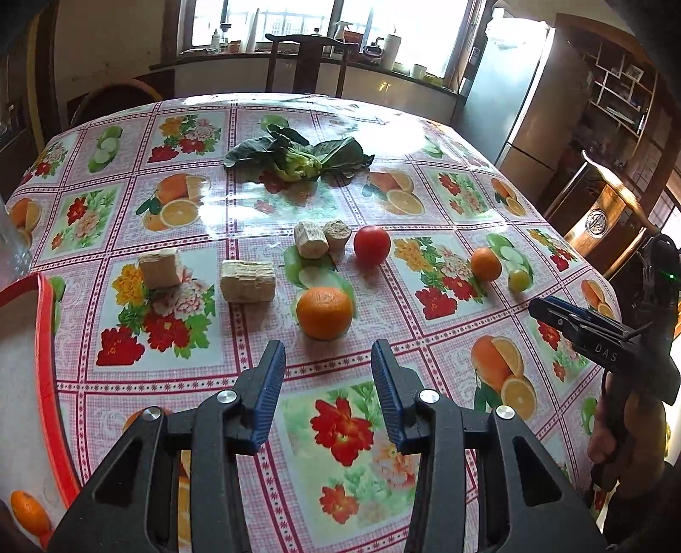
Question: how far away is the large orange at [324, 312] from the camera in this shot
A) 0.151 m B) 0.075 m
Answer: A

Question: how far away is the leafy greens at [297, 157] from the camera in this shot
A) 0.096 m B) 0.246 m C) 0.393 m D) 0.154 m
Answer: B

Question: how far away is the tomato at [371, 246] from the camera in this shot
A) 0.203 m B) 0.621 m C) 0.355 m D) 0.116 m
Answer: A

Question: how far away is the pale blocks at [247, 281] from the camera in this shot
A) 0.159 m B) 0.269 m C) 0.458 m
Answer: A

Question: how far away is the glossy floral tablecloth at [238, 353] from the camera in this shot
A) 0.314 m B) 0.152 m
Answer: B

Question: how far away is pixel [479, 441] from the camera in this shot
A) 0.131 m B) 0.617 m C) 0.285 m D) 0.061 m
Answer: D

Question: Which lies at a shorter distance from the camera: pixel [119, 358] or pixel [470, 194]?
A) pixel [119, 358] B) pixel [470, 194]
Answer: A

Question: please estimate depth for pixel [296, 77]
A) 0.601 m B) 2.881 m C) 1.708 m D) 1.013 m
Answer: D

